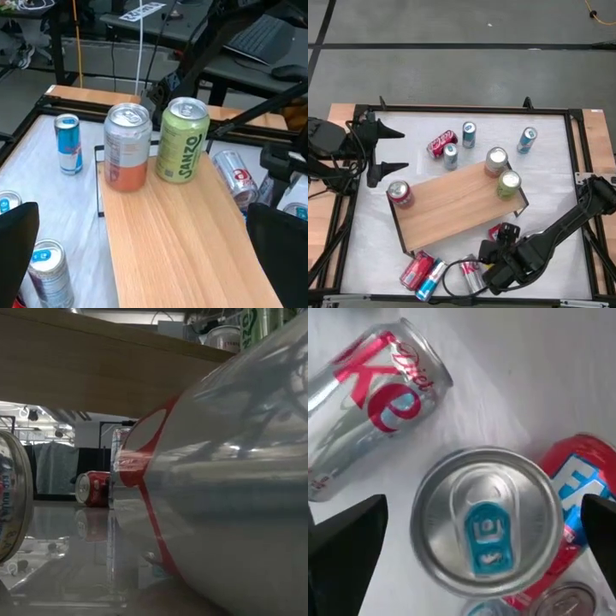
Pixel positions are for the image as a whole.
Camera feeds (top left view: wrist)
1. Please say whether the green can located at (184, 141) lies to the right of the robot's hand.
Yes
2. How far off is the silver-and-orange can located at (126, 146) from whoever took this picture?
Roughly 37.7cm.
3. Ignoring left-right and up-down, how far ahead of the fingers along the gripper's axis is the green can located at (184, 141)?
28.5cm.
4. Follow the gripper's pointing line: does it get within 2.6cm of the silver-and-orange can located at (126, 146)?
No
